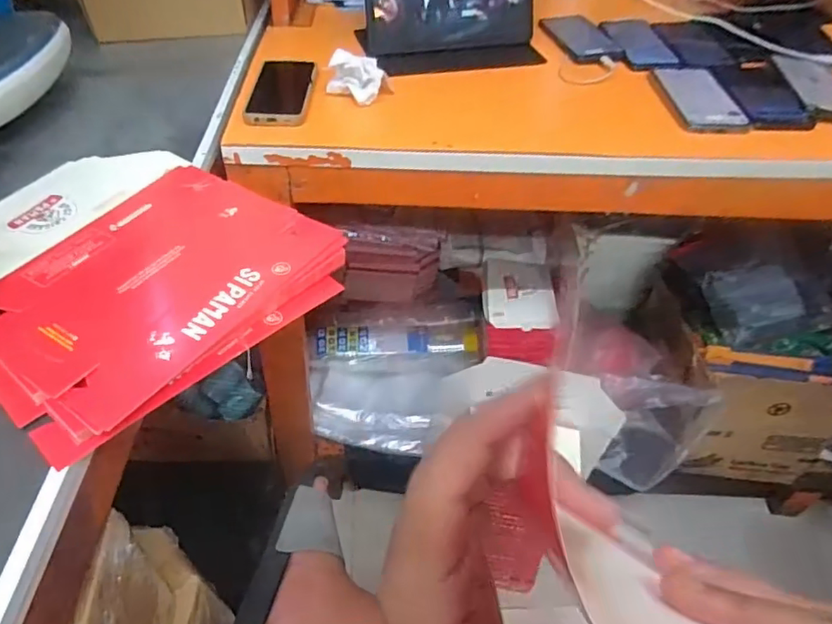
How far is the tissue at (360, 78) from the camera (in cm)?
74.4
